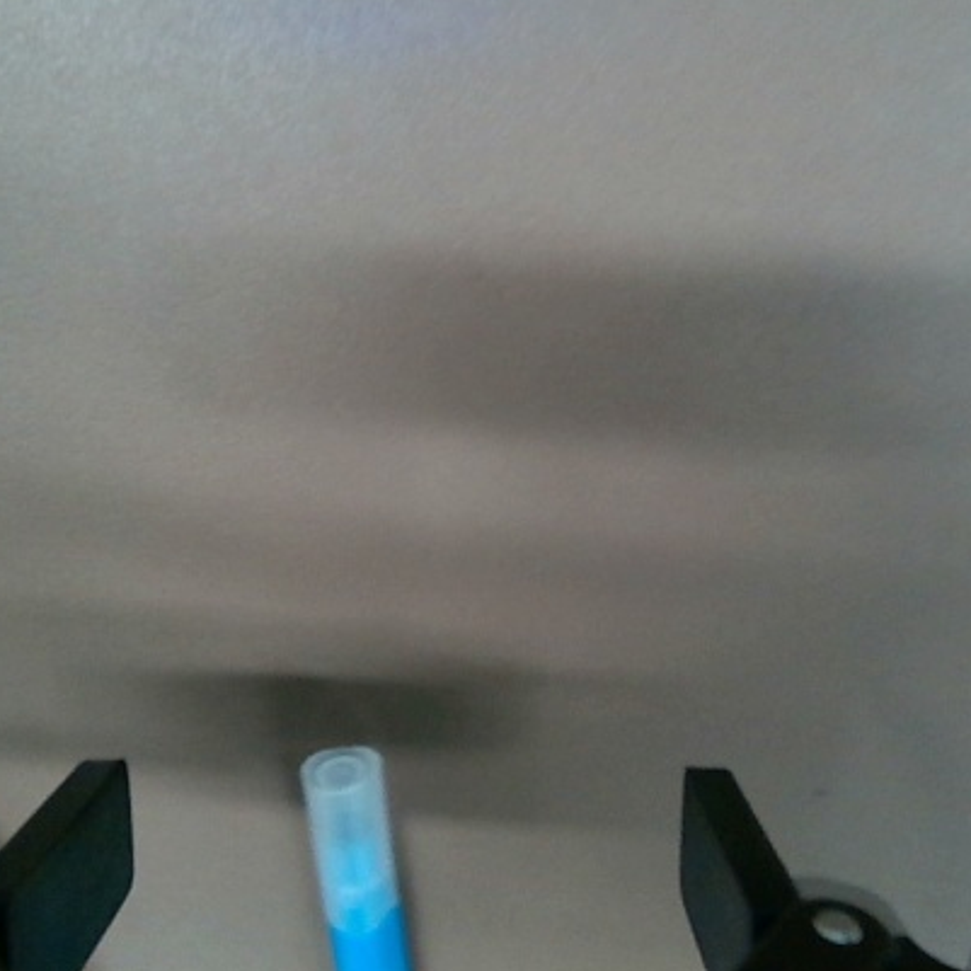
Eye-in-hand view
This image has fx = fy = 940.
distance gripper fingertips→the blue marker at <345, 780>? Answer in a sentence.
That's about 2.8 cm.
